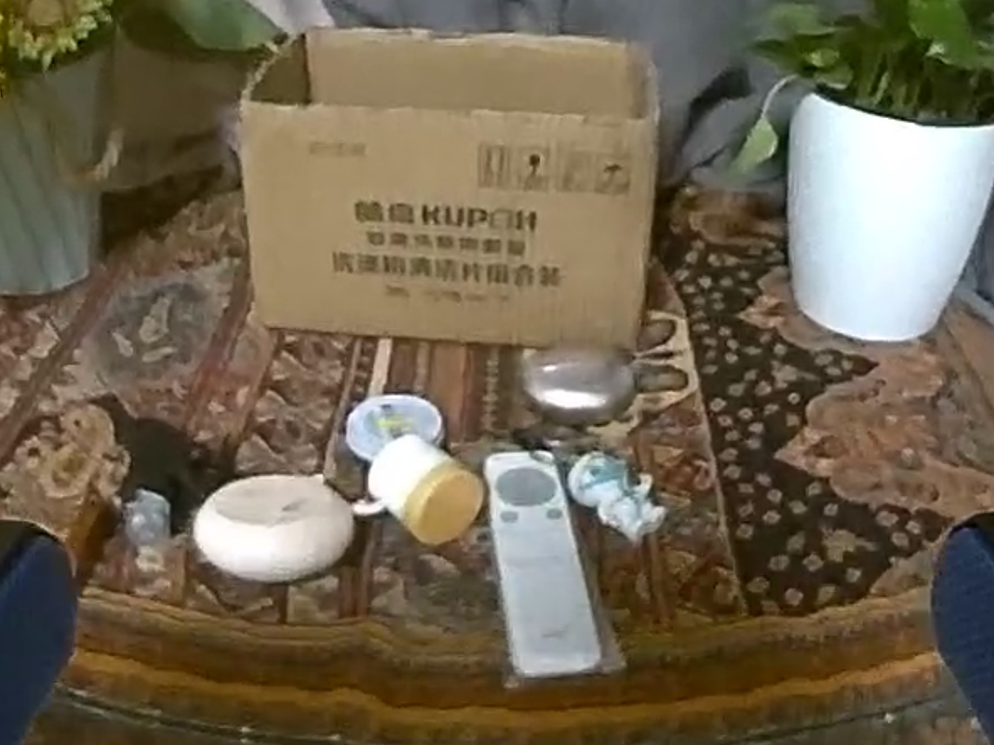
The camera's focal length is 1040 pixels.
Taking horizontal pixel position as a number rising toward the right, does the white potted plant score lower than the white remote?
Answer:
no
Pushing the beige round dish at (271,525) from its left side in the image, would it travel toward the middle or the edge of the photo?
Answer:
the middle
